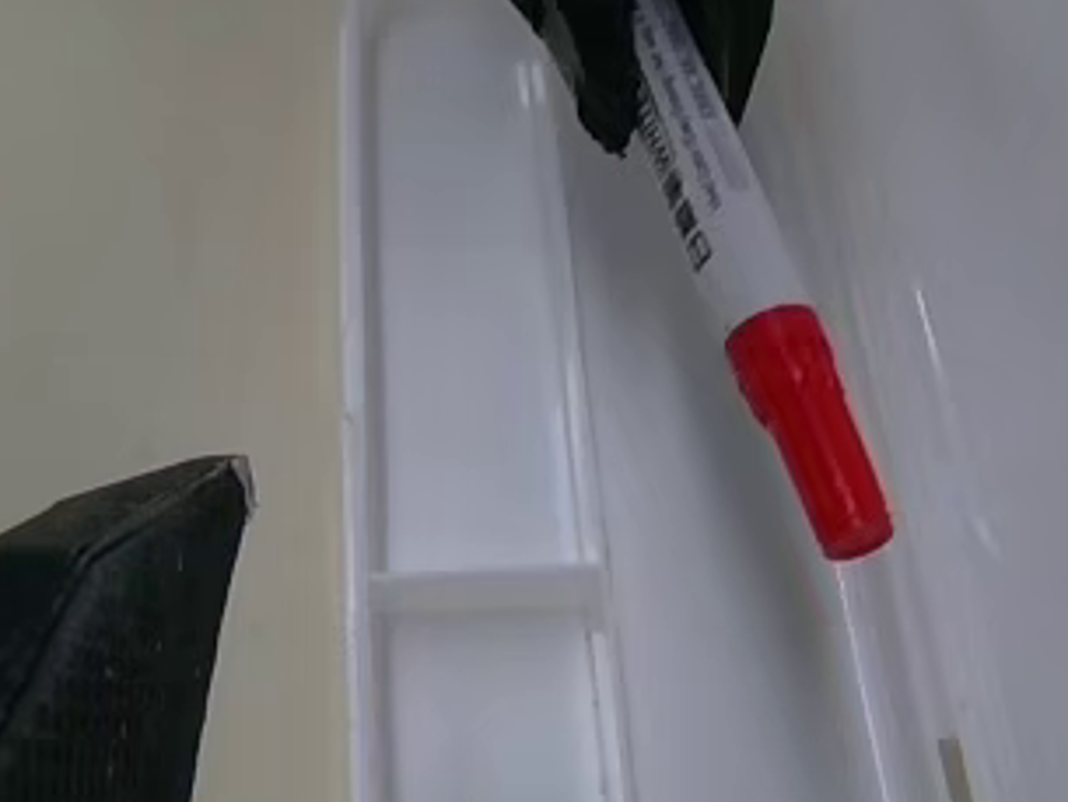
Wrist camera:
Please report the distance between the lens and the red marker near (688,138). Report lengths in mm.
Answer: 194 mm
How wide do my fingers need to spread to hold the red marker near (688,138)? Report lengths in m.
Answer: 0.014 m
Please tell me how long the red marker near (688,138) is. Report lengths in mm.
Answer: 84 mm
